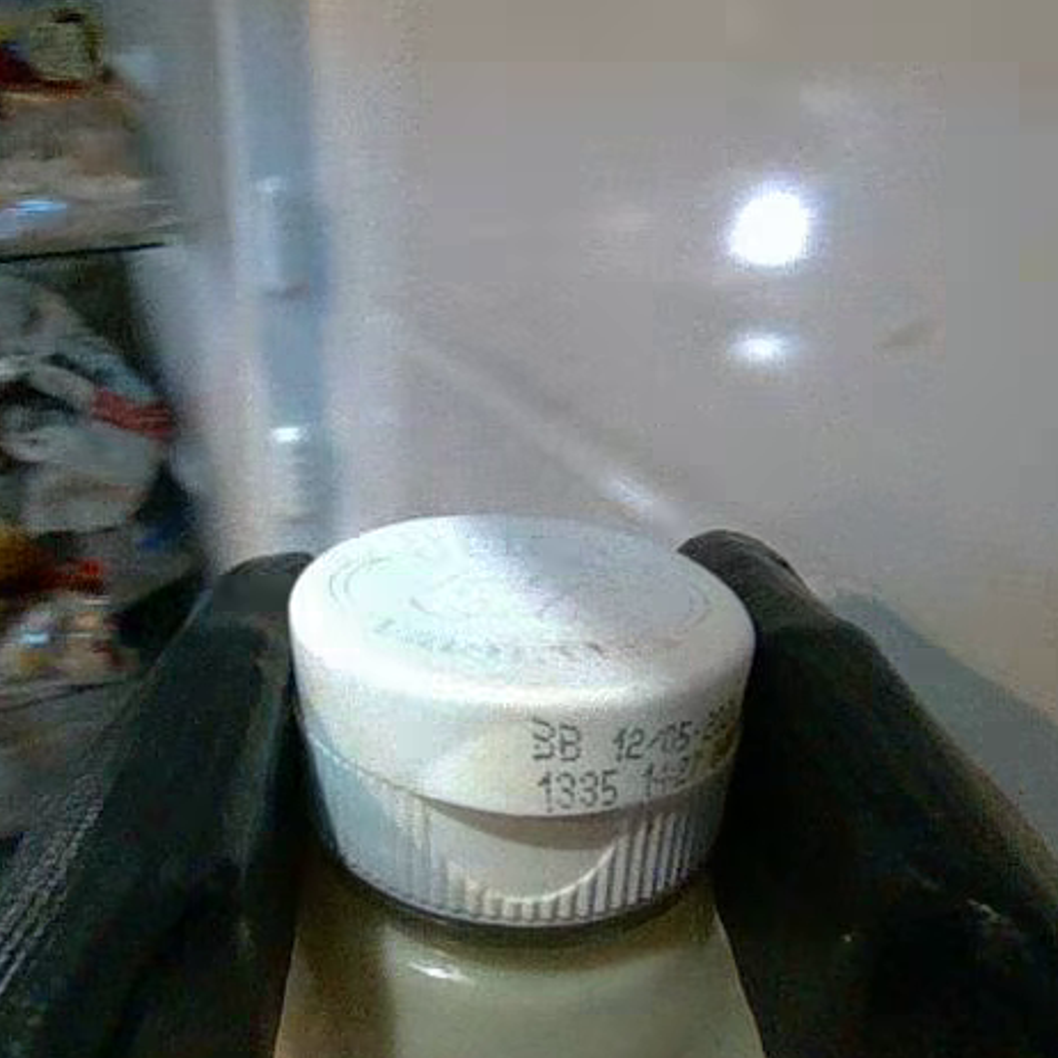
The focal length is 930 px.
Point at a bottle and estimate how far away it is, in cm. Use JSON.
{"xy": [511, 743], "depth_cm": 5.9}
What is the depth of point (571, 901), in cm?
6.3
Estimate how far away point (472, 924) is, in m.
0.064
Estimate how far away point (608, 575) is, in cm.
7.7
